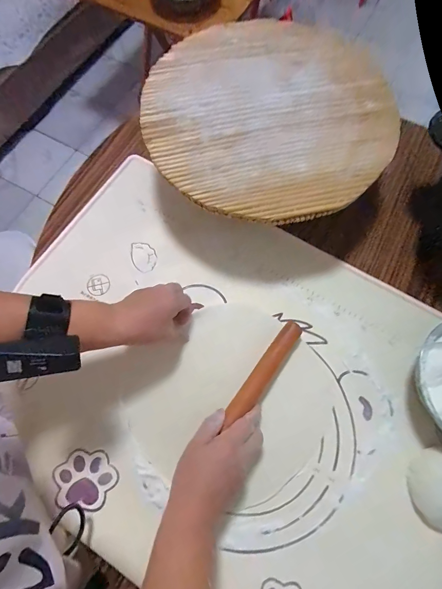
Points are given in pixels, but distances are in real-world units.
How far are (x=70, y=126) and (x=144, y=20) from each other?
2.141ft

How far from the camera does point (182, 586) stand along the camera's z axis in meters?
0.25

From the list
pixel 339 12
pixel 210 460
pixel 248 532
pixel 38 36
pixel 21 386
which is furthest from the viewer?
pixel 339 12

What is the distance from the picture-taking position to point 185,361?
0.42 m

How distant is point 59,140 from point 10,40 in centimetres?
38.1

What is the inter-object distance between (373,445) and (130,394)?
329mm

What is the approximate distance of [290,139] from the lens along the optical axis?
41.0cm

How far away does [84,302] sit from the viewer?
32.6 centimetres

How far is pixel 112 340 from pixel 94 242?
233mm

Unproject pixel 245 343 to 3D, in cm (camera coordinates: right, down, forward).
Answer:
(3.7, 7.1, 43.8)

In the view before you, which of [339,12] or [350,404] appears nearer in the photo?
[350,404]

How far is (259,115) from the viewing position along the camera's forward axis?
0.42 meters

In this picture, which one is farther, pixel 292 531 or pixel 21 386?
pixel 21 386

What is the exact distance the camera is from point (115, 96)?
1487mm

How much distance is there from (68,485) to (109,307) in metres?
0.23

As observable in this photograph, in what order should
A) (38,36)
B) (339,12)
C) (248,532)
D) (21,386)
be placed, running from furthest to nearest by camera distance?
1. (339,12)
2. (38,36)
3. (21,386)
4. (248,532)

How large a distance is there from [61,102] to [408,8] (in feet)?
6.11

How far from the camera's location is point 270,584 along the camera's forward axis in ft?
1.12

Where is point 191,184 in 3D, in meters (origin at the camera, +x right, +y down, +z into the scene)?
(-0.038, -0.144, 0.391)

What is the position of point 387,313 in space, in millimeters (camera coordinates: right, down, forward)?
(243, 27, 435)

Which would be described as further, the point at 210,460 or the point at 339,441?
the point at 339,441

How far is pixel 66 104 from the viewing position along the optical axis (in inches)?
56.00

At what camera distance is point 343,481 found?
0.38m
